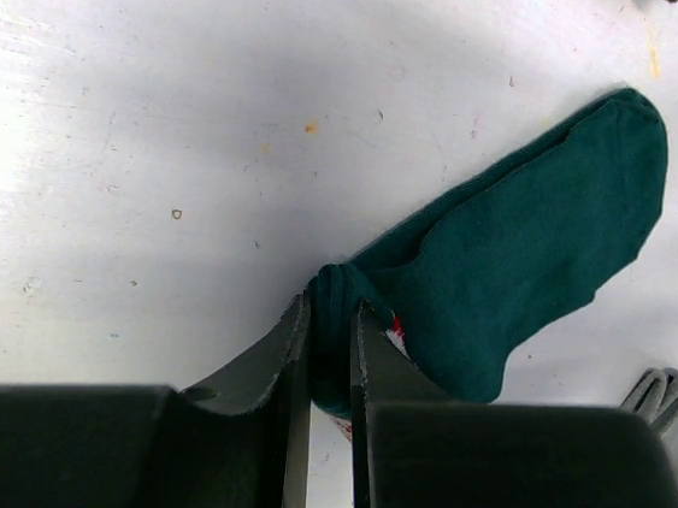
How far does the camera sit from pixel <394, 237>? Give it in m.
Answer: approx. 0.159 metres
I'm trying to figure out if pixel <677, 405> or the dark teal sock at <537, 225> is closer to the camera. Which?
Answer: the dark teal sock at <537, 225>
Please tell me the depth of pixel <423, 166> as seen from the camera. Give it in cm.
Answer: approx. 15.3 centimetres
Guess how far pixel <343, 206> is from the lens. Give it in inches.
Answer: approx. 5.8 inches
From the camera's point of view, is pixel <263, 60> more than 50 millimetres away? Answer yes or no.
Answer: yes
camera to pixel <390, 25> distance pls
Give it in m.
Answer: approx. 0.129 metres
